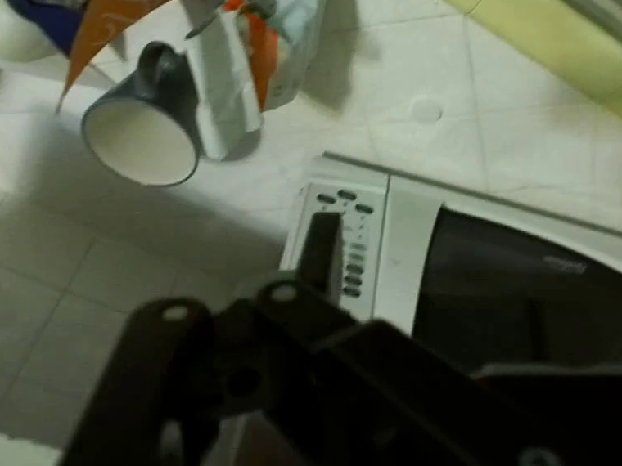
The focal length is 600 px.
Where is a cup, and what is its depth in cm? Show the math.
Location: (137, 123)
Edges: (117, 85), (198, 159)
Span in the image = √((198 − 117)² + (159 − 85)²) = 110 px
Real span ≈ 8.4 cm
Depth = focal length × real span ÷ span in the image = 600 × 8.4 ÷ 110 = 45.8 cm
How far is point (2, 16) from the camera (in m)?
0.470
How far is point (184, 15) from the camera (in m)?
0.522
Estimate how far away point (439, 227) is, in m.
0.609
